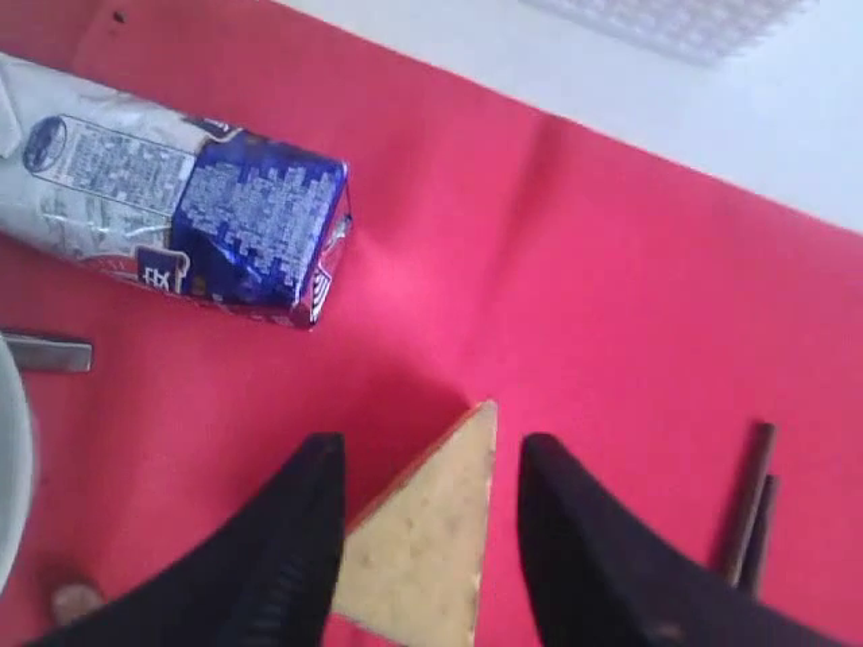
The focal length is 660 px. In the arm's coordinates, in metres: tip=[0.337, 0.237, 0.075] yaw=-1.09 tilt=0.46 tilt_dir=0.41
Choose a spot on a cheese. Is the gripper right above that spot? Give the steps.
Cheese: pixel (417, 553)
Where the gripper would land: (416, 431)
Offset right in the picture: about 0.000 m
Offset up in the picture: about -0.028 m
Picture right, in the arm's axes = (cos(yaw), sin(yaw)) = (cos(-1.09), sin(-1.09)) = (0.462, -0.887)
Picture up, in the arm's axes = (-sin(yaw), cos(yaw)) = (0.887, 0.462)
Move = offset right * picture right + offset up * picture up = 0.000 * (0.462, -0.887) + (-0.028) * (0.887, 0.462) = (-0.025, -0.013) m
Goal = tip + move = (0.337, 0.237) + (-0.025, -0.013) = (0.312, 0.224) m
Distance to move = sqrt((-0.025)^2 + (-0.013)^2) = 0.028 m
Lined up (within 0.02 m)? 0.028 >= 0.02, so no
